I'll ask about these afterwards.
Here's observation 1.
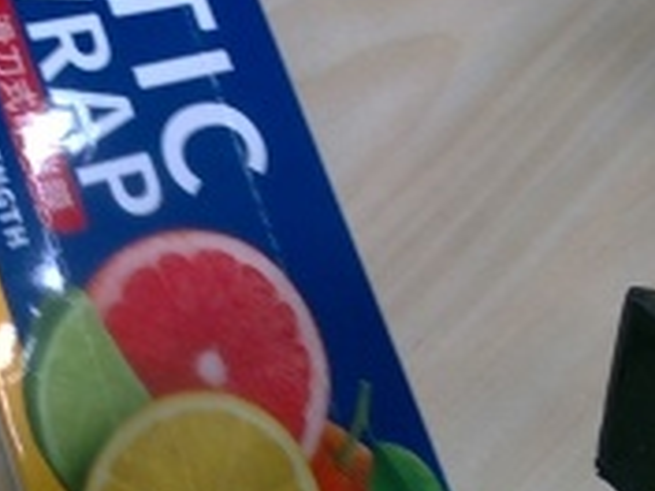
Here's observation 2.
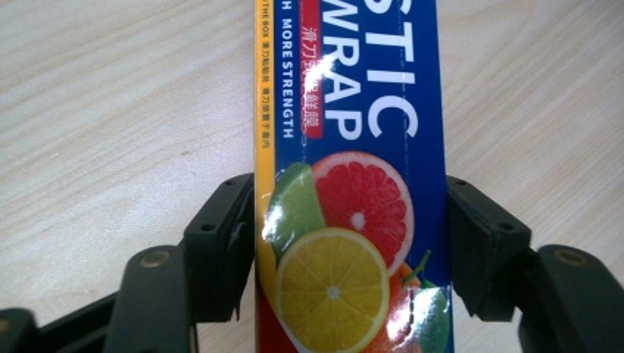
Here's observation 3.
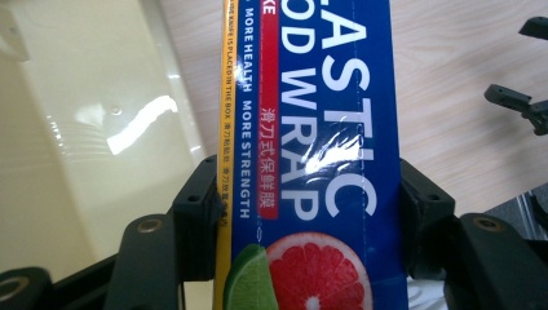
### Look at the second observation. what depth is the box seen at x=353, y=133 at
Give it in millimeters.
About 75 millimeters.

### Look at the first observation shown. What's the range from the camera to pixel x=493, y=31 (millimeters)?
About 203 millimeters.

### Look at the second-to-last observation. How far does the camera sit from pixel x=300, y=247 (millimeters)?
About 71 millimeters.

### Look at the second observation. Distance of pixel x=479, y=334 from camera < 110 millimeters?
No.

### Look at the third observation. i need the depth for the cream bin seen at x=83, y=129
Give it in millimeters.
About 298 millimeters.

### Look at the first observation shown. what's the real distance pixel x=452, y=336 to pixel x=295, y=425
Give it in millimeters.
About 64 millimeters.

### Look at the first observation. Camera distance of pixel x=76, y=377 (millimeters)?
About 112 millimeters.

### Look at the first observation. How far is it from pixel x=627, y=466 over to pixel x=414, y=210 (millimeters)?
About 89 millimeters.

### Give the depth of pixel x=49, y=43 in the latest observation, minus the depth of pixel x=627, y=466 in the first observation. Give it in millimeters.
190 millimeters.

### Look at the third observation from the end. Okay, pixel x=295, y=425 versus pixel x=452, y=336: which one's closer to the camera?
Pixel x=295, y=425.

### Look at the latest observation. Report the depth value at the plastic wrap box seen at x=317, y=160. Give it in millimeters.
About 83 millimeters.

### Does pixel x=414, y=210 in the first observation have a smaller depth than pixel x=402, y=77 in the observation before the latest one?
No.

